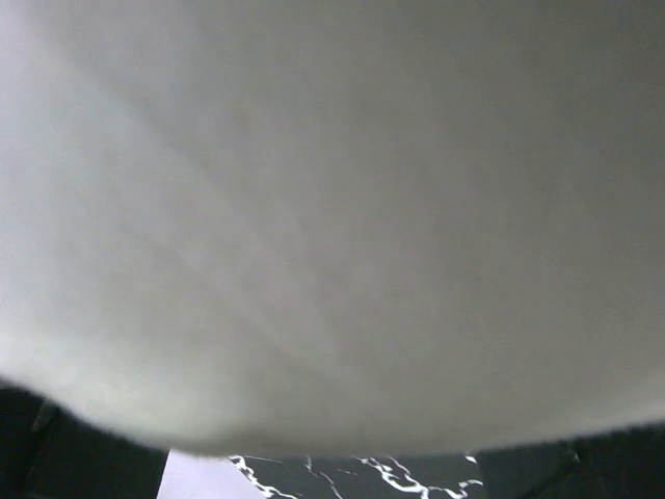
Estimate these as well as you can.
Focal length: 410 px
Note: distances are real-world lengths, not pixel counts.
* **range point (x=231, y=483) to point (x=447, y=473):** 172 millimetres.
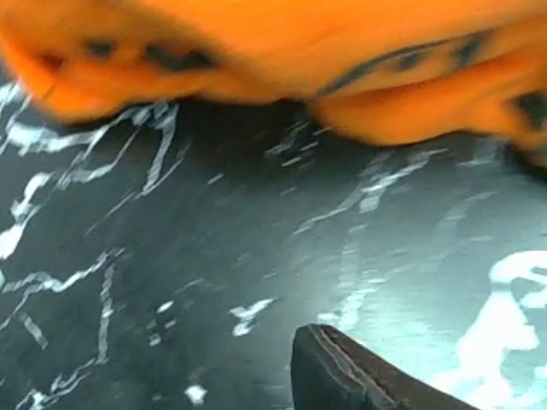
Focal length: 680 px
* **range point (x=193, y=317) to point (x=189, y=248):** 26 millimetres.
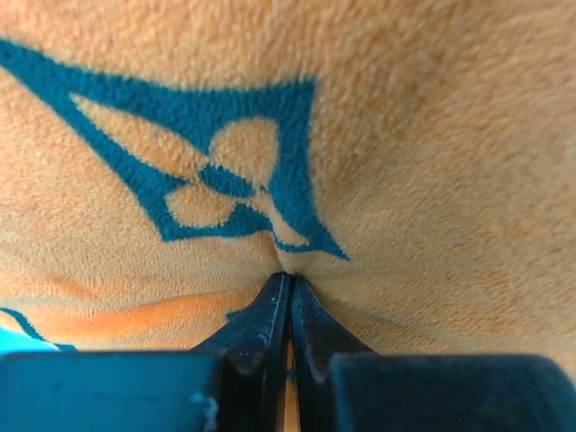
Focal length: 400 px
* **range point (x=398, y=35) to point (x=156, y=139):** 54 millimetres.
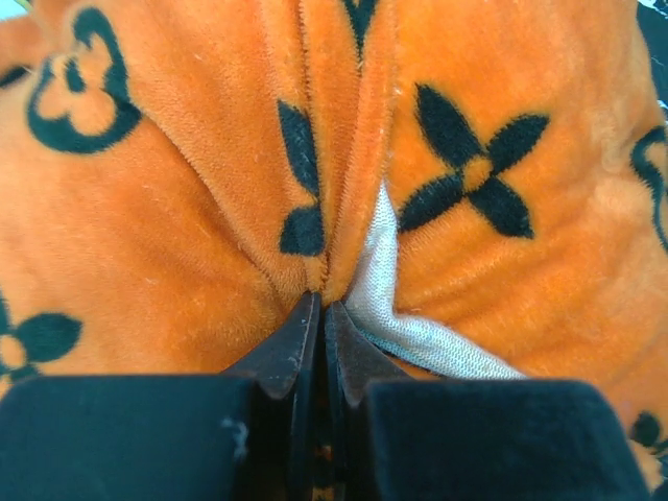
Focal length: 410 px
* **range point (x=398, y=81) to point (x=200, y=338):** 99 millimetres.
